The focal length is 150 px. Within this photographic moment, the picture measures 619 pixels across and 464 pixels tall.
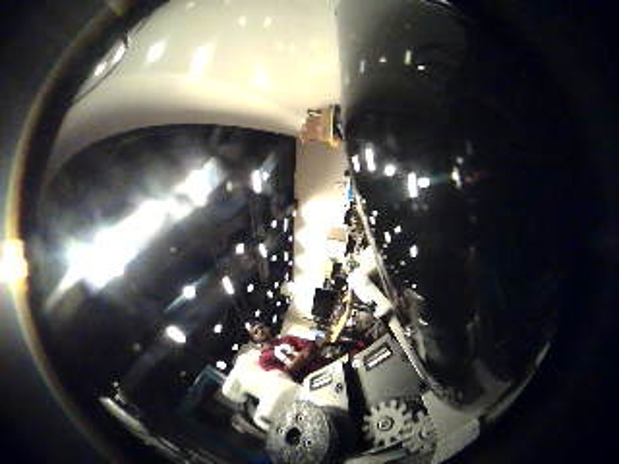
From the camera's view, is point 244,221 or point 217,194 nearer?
point 217,194

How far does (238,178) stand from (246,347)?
6.279m

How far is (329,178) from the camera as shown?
16.392 ft

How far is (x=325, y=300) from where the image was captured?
2136 mm

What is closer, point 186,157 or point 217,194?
point 186,157

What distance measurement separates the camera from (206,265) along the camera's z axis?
10.056ft

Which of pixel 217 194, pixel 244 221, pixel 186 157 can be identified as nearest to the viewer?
pixel 186 157

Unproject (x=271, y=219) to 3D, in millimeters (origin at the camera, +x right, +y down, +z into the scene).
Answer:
(-1248, -318, 5018)

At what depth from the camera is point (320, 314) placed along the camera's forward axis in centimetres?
228.8

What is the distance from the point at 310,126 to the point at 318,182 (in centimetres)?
355.1

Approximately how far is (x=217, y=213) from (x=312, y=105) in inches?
118.60

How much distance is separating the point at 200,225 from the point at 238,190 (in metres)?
1.348

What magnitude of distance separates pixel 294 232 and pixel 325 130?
4886 millimetres

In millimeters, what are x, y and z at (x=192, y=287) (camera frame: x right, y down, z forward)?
(-2677, 1362, 2703)

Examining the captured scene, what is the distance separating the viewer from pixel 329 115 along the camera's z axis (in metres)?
1.514

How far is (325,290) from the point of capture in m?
2.060

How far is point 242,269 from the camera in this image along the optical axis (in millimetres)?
4237

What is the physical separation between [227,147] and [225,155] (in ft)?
0.658

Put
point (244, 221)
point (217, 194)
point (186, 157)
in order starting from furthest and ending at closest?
point (244, 221)
point (217, 194)
point (186, 157)

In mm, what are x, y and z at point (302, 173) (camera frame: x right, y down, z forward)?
(-195, -2172, 5524)

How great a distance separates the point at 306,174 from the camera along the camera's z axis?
5446 millimetres

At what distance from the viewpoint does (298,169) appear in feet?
18.259

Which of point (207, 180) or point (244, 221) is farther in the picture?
point (244, 221)
